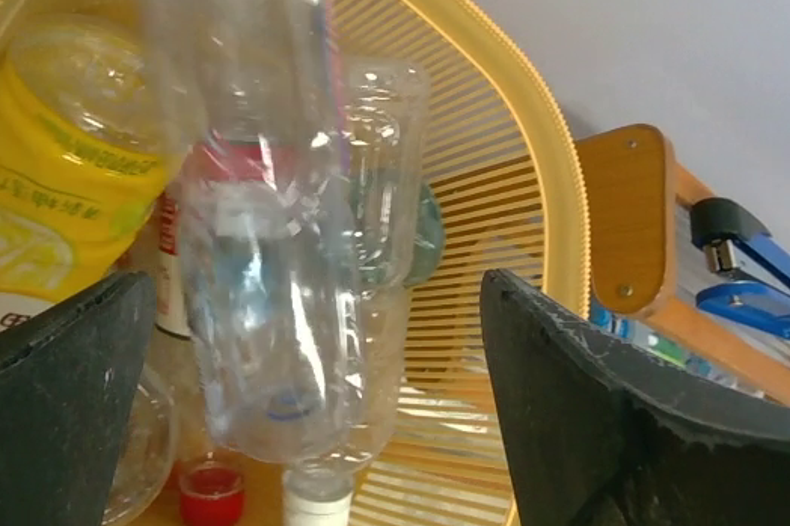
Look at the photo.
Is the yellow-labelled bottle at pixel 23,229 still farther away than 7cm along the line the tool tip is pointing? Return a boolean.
False

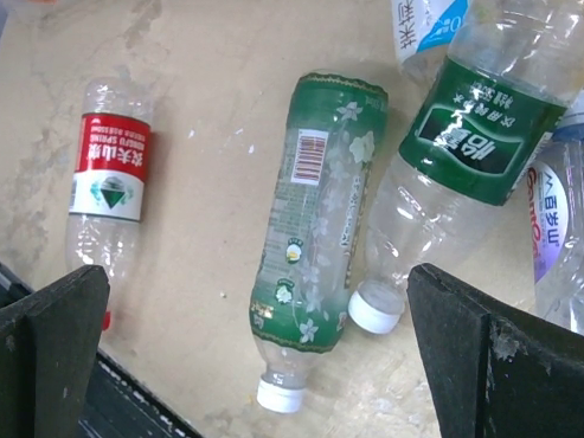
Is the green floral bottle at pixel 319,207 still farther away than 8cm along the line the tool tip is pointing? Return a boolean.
True

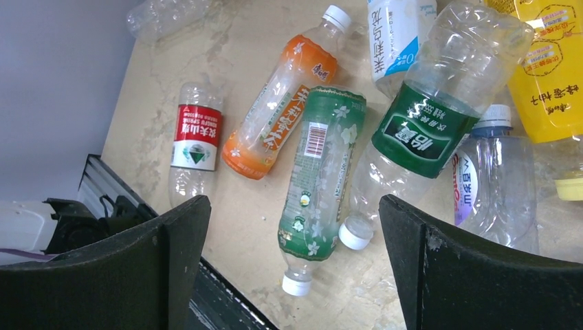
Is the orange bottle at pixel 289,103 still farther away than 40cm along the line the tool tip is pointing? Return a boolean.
False

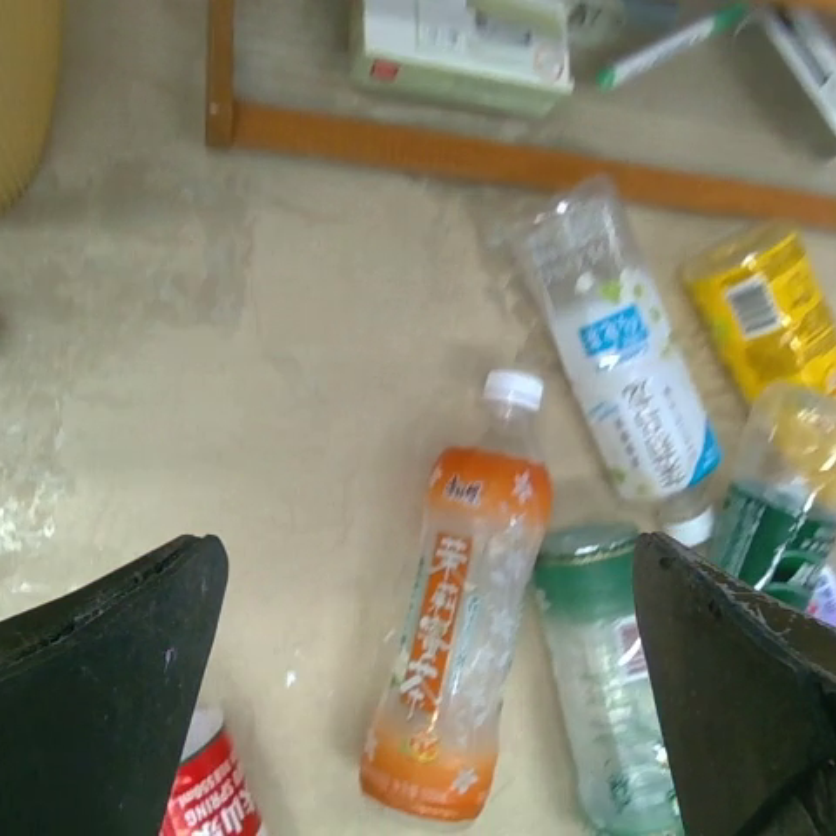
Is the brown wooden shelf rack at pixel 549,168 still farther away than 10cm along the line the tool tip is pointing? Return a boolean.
True

